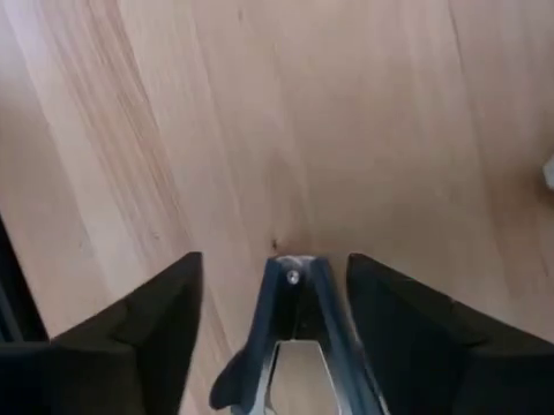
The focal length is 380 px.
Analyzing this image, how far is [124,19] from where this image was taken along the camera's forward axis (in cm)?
12.3

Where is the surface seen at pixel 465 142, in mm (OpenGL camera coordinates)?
(52, 18, -109)

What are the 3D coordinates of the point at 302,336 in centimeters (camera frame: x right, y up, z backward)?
(0.8, -3.9, -11.6)

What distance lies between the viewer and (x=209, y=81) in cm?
12.2

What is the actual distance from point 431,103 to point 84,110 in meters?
0.119

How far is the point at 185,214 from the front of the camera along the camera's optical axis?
0.136 m

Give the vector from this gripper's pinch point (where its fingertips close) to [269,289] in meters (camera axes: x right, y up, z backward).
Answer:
(-0.003, -0.006, -0.003)

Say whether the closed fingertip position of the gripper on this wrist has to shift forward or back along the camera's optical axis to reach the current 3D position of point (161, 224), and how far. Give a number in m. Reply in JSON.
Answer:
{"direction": "forward", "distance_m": 0.029}

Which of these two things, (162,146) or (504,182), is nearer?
(504,182)

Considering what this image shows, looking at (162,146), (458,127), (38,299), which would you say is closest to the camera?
(458,127)

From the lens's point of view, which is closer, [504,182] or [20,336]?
[504,182]

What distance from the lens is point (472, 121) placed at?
10.8cm

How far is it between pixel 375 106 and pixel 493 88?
0.098 feet

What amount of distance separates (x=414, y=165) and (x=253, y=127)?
0.166 feet

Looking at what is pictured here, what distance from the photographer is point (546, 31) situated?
0.325ft

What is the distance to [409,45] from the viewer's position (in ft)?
0.349

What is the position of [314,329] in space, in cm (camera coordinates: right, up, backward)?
(1.1, -3.6, -11.2)

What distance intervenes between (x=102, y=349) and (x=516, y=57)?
11.6 cm

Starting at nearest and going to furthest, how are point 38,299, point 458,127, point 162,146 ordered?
point 458,127
point 162,146
point 38,299

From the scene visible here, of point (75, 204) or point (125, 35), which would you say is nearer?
point (125, 35)

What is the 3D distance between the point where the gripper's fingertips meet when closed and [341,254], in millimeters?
26

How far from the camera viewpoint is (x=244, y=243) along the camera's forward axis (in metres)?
0.133

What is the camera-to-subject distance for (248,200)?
12.8 centimetres

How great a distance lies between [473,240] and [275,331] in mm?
64

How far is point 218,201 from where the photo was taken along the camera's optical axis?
131 millimetres

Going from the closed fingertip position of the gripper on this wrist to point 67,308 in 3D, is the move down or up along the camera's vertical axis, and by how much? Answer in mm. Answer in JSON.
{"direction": "down", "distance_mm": 27}

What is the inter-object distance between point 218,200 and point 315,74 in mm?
52
